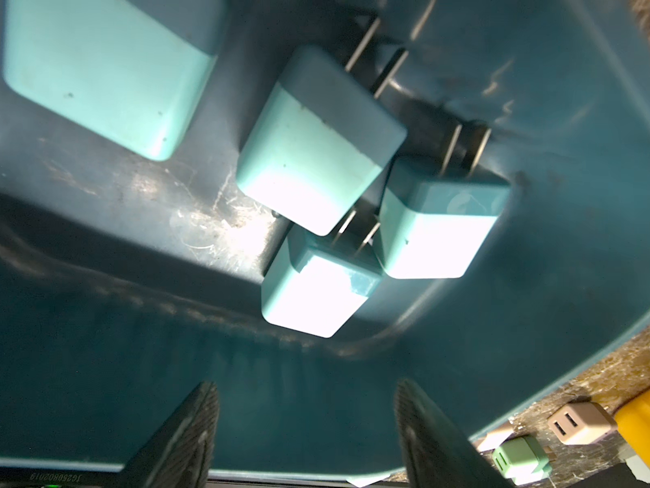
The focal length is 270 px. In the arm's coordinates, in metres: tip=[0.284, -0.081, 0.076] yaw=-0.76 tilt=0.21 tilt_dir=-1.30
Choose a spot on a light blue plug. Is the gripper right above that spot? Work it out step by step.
Light blue plug: at (326, 138)
Going straight down, the gripper lands at: (291, 317)
Offset right in the picture ≈ 0.012 m
Offset up in the picture ≈ 0.073 m
Picture right, in the arm's axes = (cos(yaw), sin(yaw)) = (cos(-0.76), sin(-0.76)) = (0.725, -0.689)
Picture up, in the arm's axes = (-sin(yaw), cos(yaw)) = (0.689, 0.725)
Move = offset right · picture right + offset up · picture up = 0.012 · (0.725, -0.689) + 0.073 · (0.689, 0.725) = (0.059, 0.045) m
Target = tip + move = (0.284, -0.081) + (0.059, 0.045) = (0.343, -0.036) m
Distance to move = √(0.059² + 0.045²) = 0.074 m
Lined up (within 0.02 m)? 0.074 ≥ 0.02, so no
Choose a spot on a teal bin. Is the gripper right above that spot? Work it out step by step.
Teal bin: at (96, 256)
Going straight down, the gripper lands at: (291, 317)
Offset right in the picture ≈ -0.082 m
Offset up in the picture ≈ 0.023 m
Picture right, in the arm's axes = (cos(yaw), sin(yaw)) = (cos(-0.76), sin(-0.76)) = (0.725, -0.689)
Picture up, in the arm's axes = (-sin(yaw), cos(yaw)) = (0.689, 0.725)
Move = offset right · picture right + offset up · picture up = -0.082 · (0.725, -0.689) + 0.023 · (0.689, 0.725) = (-0.044, 0.073) m
Target = tip + move = (0.284, -0.081) + (-0.044, 0.073) = (0.240, -0.008) m
Distance to move = √((-0.044)² + 0.073²) = 0.085 m
Lined up (within 0.02 m)? 0.085 ≥ 0.02, so no
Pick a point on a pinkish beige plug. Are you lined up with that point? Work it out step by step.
Pinkish beige plug: at (581, 422)
Going straight down, the gripper lands at: (291, 317)
Offset right in the picture ≈ 0.308 m
Offset up in the picture ≈ -0.224 m
Picture right, in the arm's axes = (cos(yaw), sin(yaw)) = (cos(-0.76), sin(-0.76)) = (0.725, -0.689)
Picture up, in the arm's axes = (-sin(yaw), cos(yaw)) = (0.689, 0.725)
Move = offset right · picture right + offset up · picture up = 0.308 · (0.725, -0.689) + (-0.224) · (0.689, 0.725) = (0.069, -0.375) m
Target = tip + move = (0.284, -0.081) + (0.069, -0.375) = (0.353, -0.456) m
Distance to move = √(0.069² + (-0.375)²) = 0.381 m
Lined up (within 0.02 m)? 0.381 ≥ 0.02, so no
